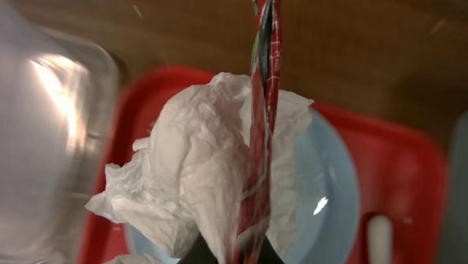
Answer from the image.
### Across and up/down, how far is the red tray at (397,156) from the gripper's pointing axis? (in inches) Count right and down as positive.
[5.6, 1.4]

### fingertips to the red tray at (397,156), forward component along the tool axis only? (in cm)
10.4

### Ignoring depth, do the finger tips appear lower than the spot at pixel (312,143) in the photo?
yes

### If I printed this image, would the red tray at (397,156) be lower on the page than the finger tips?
no

